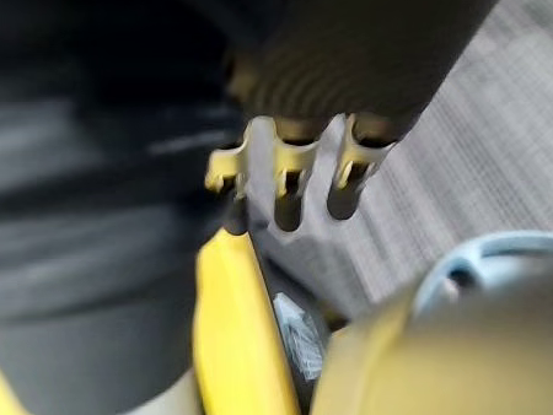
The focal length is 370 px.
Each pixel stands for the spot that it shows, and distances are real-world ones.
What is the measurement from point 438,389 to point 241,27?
8.5 cm

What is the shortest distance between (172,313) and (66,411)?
23 millimetres

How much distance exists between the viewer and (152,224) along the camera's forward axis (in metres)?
0.05

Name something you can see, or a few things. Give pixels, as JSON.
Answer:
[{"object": "yellow lid", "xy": [236, 351]}]

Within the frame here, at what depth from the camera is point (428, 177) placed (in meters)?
0.61

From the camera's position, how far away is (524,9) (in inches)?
26.25

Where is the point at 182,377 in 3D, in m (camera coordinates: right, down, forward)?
(-0.019, 0.034, 0.069)

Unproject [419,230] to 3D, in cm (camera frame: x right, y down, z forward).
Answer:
(21.8, 3.6, 57.9)

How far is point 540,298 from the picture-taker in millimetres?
75

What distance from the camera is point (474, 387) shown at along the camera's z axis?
77mm

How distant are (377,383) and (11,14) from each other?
0.10 metres

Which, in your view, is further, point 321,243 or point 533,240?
point 321,243

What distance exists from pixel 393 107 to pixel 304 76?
3.1cm

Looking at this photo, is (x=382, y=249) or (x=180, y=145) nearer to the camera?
(x=180, y=145)

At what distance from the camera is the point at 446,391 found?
0.08 m

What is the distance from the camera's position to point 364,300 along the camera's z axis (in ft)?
1.86

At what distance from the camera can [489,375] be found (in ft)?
0.25

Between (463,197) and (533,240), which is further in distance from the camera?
(463,197)
